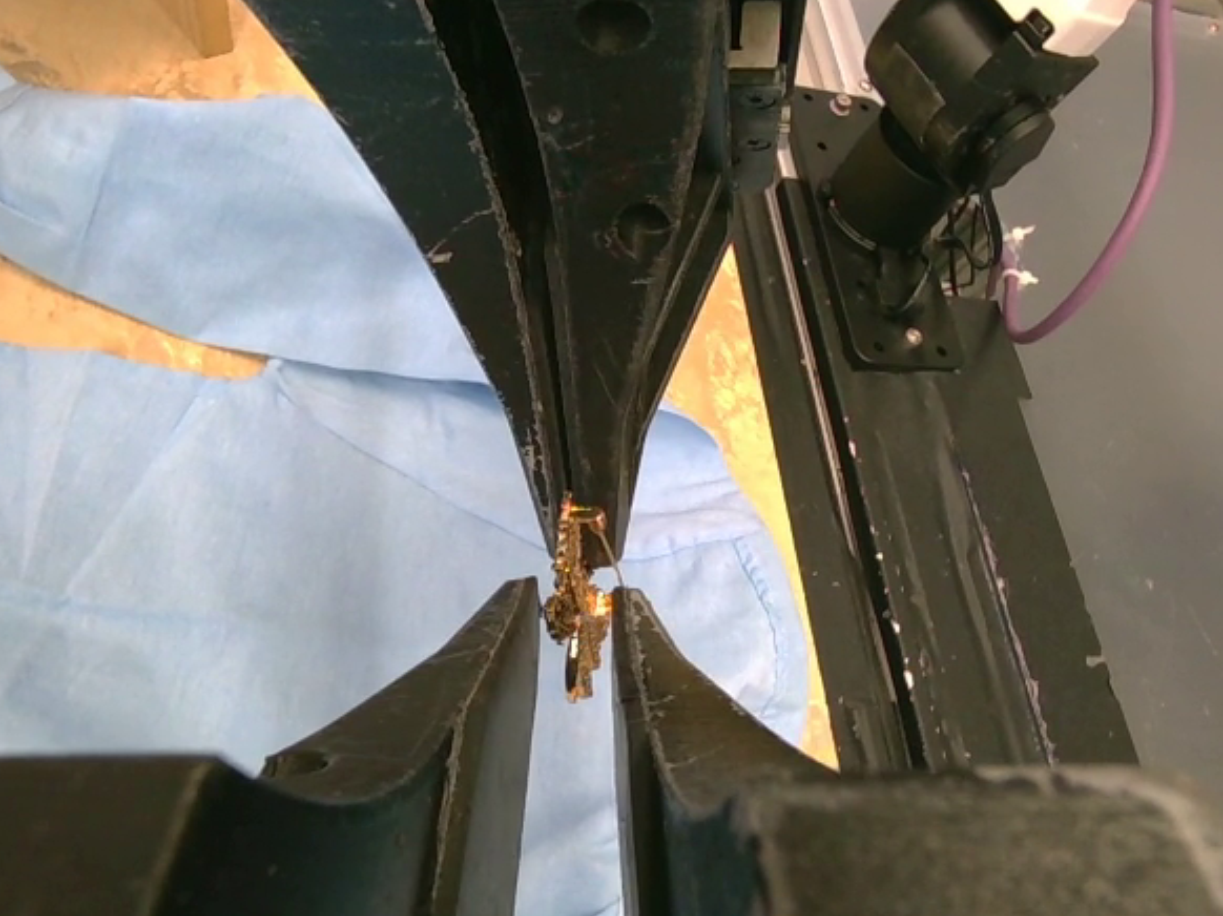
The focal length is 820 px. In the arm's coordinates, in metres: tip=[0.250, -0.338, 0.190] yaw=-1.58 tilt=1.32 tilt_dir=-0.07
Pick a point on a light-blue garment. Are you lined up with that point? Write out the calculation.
Light-blue garment: at (188, 564)
Going straight down, the gripper lands at: (572, 603)
Error right in the image ≈ -0.108 m
Error up in the image ≈ 0.056 m
Image right, in the arm's axes = (cos(yaw), sin(yaw)) = (cos(-1.58), sin(-1.58)) = (-0.009, -1.000)
Image up, in the arm's axes = (-sin(yaw), cos(yaw)) = (1.000, -0.009)
Move = error right × image right + error up × image up = -0.108 × (-0.009, -1.000) + 0.056 × (1.000, -0.009) = (0.057, 0.107) m
Target = tip + move = (0.250, -0.338) + (0.057, 0.107) = (0.307, -0.231) m
Distance to move = √(0.057² + 0.107²) = 0.121 m
Lined up (within 0.02 m)? 0.121 ≥ 0.02, so no
